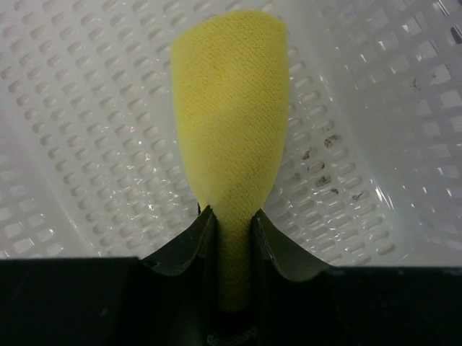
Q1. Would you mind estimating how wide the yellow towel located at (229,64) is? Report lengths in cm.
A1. 4.6

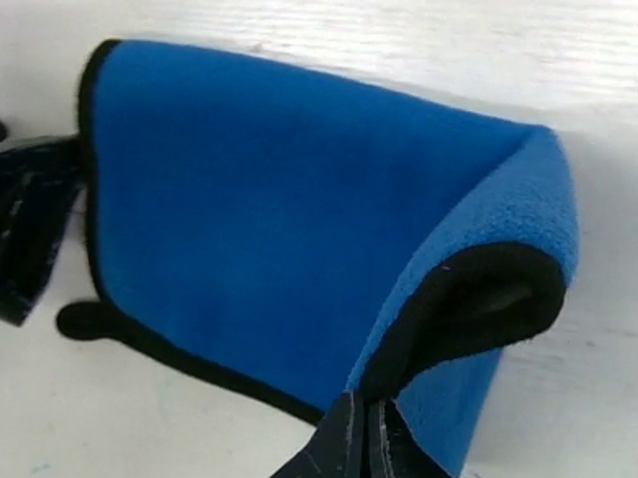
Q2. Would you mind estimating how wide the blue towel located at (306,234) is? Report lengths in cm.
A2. 14.2

